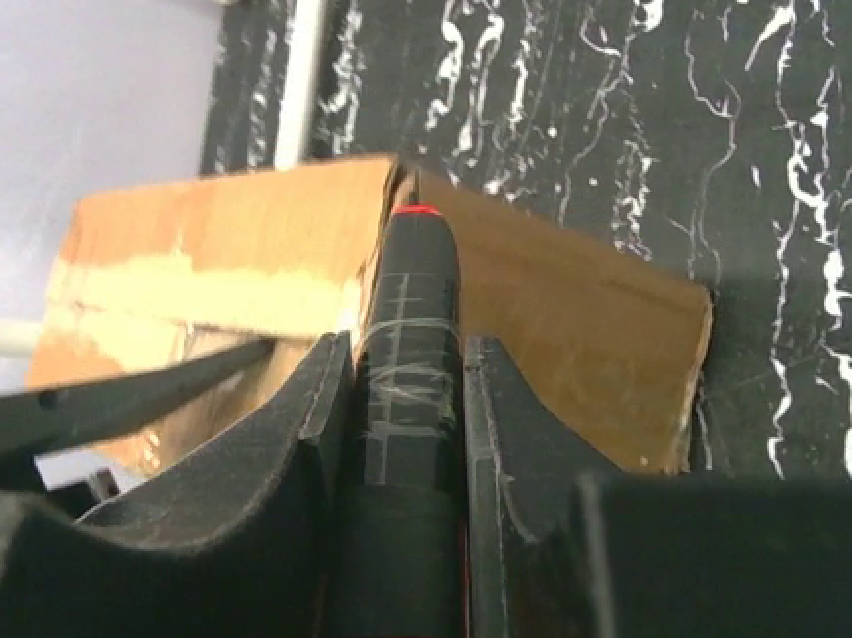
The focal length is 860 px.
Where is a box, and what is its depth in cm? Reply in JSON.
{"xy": [200, 263], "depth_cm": 36.9}
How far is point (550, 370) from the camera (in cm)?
32.6
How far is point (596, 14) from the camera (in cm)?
51.2
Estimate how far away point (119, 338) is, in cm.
40.4
